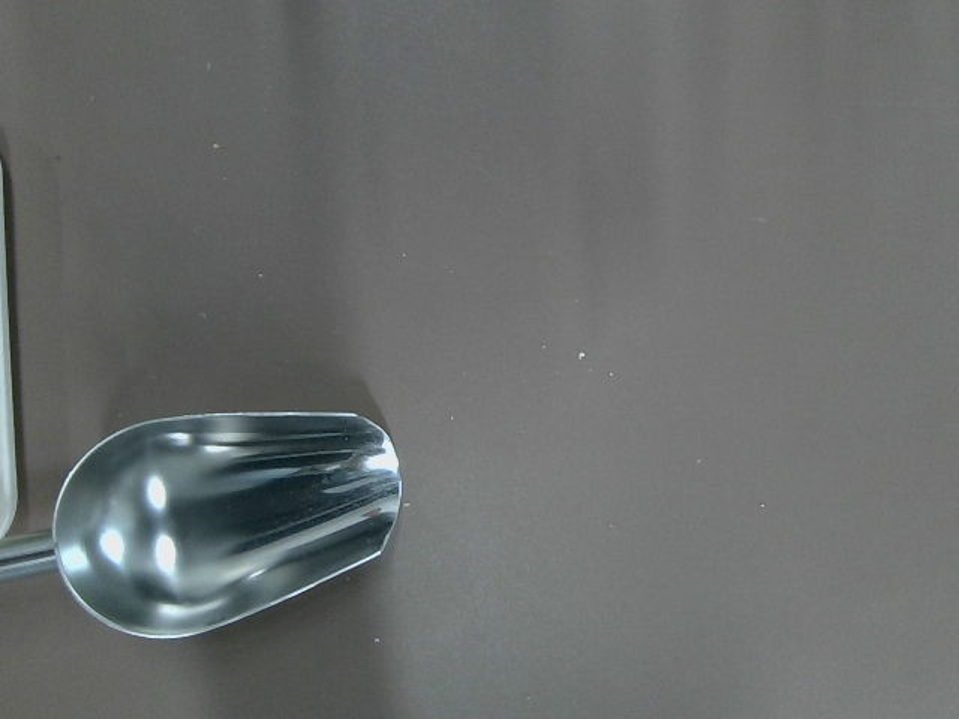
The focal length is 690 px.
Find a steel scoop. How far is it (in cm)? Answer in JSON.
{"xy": [227, 517], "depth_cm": 31.4}
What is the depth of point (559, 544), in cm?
34.6
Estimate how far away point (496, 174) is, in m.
0.330
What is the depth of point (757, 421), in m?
0.344
